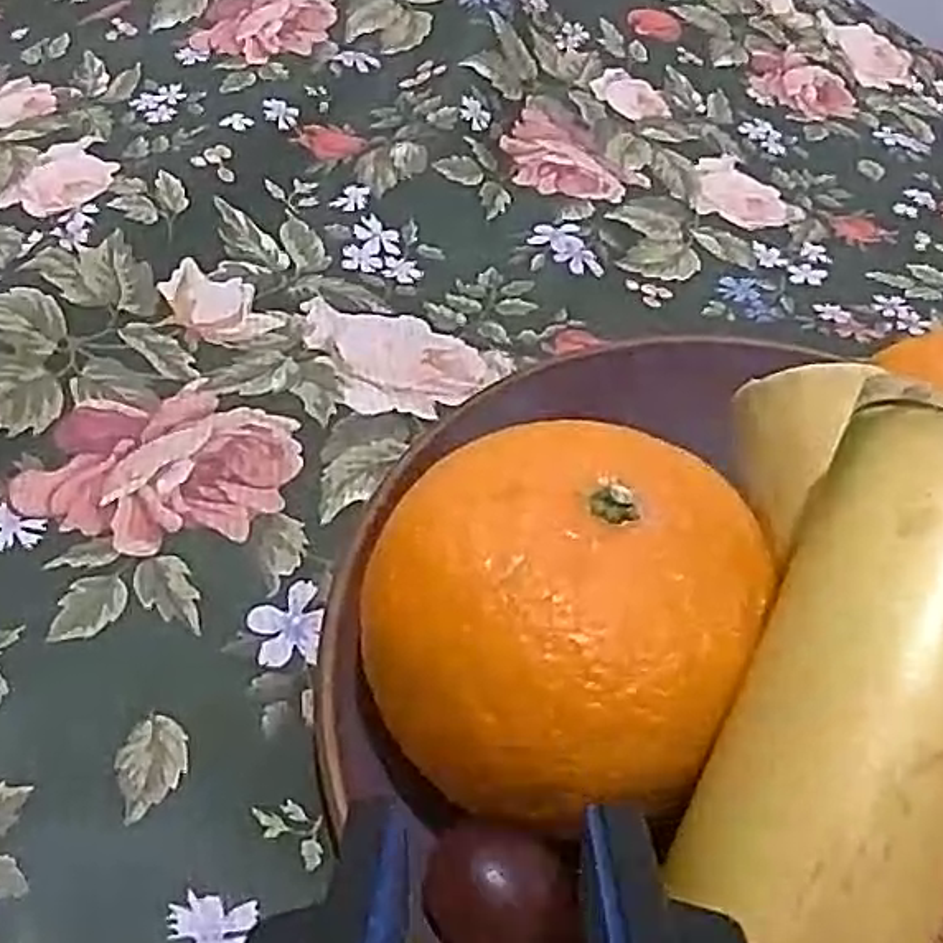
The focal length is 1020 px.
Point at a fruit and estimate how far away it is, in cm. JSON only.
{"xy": [562, 600], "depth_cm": 13.5}
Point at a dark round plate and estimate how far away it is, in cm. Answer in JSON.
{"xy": [663, 384], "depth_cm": 22.9}
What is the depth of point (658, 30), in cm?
42.3
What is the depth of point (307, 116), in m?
0.325
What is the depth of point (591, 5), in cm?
41.6
